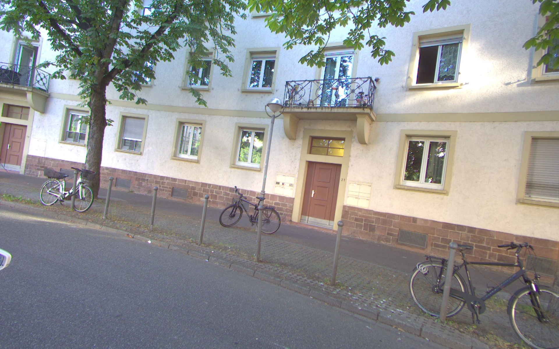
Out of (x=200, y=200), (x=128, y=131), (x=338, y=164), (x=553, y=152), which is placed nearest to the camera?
(x=553, y=152)

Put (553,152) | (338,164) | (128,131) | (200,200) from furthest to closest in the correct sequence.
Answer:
(128,131), (200,200), (338,164), (553,152)

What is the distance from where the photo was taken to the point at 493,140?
7.72 metres

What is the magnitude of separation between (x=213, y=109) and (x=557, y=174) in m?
11.3

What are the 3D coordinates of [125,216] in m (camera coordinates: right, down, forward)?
(-4.29, 0.91, 7.96)

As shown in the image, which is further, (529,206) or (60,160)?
(60,160)

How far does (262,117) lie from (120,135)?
7.10 m

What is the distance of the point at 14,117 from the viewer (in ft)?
48.1

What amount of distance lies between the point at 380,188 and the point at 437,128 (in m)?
2.34

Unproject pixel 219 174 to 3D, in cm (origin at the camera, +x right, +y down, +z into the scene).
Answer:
(-252, -33, 1192)

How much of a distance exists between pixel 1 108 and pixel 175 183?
9805 millimetres

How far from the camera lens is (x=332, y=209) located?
1016 cm

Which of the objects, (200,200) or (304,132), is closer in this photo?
(304,132)

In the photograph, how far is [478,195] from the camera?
7.78m

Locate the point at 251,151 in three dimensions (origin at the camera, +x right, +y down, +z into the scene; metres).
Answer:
(-1.19, -1.21, 11.70)

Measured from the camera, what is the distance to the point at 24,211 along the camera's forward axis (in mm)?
7203

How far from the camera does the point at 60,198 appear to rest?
25.4 ft

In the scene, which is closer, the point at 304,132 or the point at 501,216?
the point at 501,216

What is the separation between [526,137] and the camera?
24.0 ft

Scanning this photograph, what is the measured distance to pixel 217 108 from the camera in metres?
12.1

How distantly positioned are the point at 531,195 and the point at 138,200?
12.7 m

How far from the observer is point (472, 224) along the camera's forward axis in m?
7.81

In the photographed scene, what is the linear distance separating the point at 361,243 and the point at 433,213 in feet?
7.29
